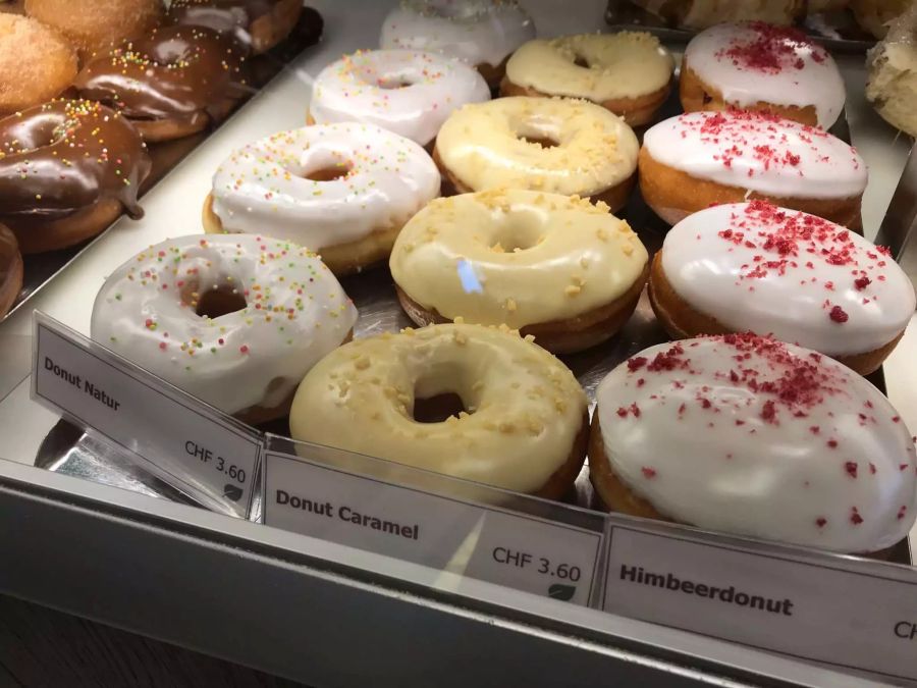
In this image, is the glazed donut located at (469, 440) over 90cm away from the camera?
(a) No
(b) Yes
(a) No
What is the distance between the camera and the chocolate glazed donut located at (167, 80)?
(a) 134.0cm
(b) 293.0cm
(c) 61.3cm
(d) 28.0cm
(c) 61.3cm
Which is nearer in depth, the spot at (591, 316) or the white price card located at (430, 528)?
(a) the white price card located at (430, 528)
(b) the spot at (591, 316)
(a) the white price card located at (430, 528)
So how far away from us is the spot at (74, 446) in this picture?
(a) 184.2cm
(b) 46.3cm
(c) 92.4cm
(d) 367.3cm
(b) 46.3cm
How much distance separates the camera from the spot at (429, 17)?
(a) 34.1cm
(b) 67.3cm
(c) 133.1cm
(b) 67.3cm
